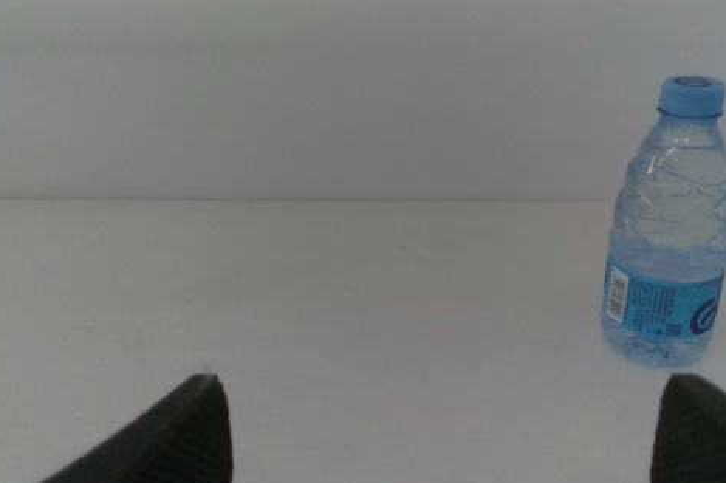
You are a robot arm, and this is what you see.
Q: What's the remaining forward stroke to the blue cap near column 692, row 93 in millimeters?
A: 255
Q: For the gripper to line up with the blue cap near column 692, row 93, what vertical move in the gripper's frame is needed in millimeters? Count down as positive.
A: -17
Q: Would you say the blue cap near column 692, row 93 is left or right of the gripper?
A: right
